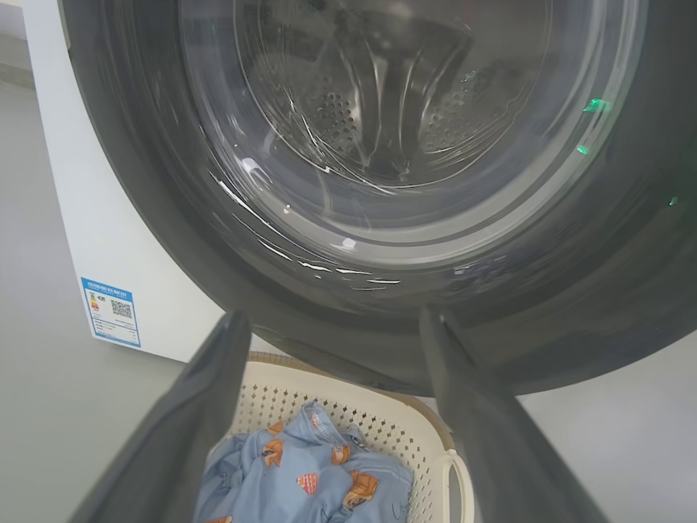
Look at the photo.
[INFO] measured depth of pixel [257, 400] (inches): 19.1
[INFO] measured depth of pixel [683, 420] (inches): 29.6
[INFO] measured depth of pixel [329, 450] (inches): 16.4
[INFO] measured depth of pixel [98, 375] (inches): 21.2
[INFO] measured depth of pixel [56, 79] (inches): 13.9
